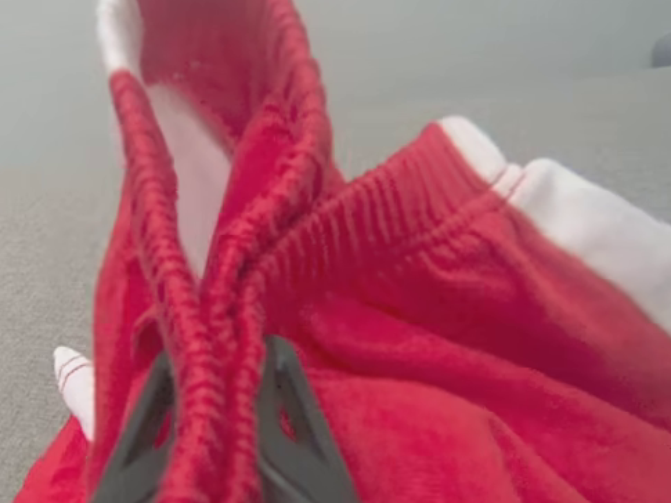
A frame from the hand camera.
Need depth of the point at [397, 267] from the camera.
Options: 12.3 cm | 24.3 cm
12.3 cm
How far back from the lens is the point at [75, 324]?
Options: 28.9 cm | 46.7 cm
28.9 cm
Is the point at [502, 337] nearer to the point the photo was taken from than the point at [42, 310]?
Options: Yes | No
Yes
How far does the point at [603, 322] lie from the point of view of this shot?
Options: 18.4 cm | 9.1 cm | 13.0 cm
13.0 cm
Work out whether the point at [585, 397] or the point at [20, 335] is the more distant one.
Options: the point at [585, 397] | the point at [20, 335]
the point at [20, 335]
